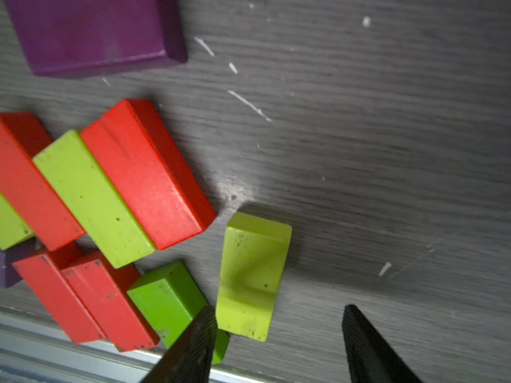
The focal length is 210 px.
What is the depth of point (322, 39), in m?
0.077
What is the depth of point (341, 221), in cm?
9.9
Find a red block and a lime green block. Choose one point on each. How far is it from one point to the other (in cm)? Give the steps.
Red block: pixel (129, 141), depth ≈ 8.7 cm
Lime green block: pixel (67, 164), depth ≈ 9.3 cm
Gap in the image plane ≈ 3.2 cm
Depth gap = 9.3 − 8.7 = 0.6 cm
Straight-line distance = √(gap in the image plane² + depth gap²) = √(3.2² + 0.6²) = 3.3 cm
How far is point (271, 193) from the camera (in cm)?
9.9
